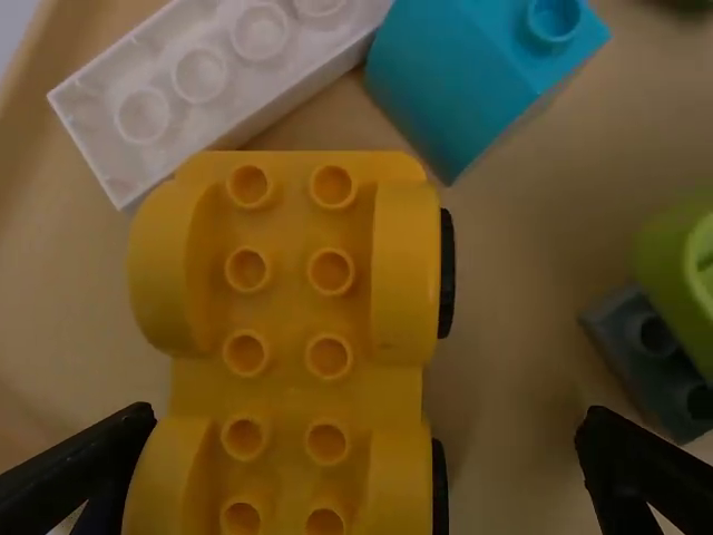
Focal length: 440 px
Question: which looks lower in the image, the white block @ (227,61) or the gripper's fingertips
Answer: In the image, the gripper's fingertips appear lower than the white block @ (227,61).

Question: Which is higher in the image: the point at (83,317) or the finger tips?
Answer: The point at (83,317) is higher in the image.

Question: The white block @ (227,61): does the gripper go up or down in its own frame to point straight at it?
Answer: It's up.

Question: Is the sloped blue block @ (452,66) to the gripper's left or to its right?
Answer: For the sloped blue block @ (452,66), it's right.

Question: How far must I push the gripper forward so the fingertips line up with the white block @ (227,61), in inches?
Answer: It's 1.6 inches.

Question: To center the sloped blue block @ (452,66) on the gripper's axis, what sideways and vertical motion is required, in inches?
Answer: Move 0.6 inches right and 2.8 inches up.

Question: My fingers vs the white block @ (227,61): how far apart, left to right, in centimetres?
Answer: Close to 3.2 centimetres left.

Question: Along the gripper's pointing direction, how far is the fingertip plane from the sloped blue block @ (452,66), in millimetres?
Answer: Around 21 millimetres to go.

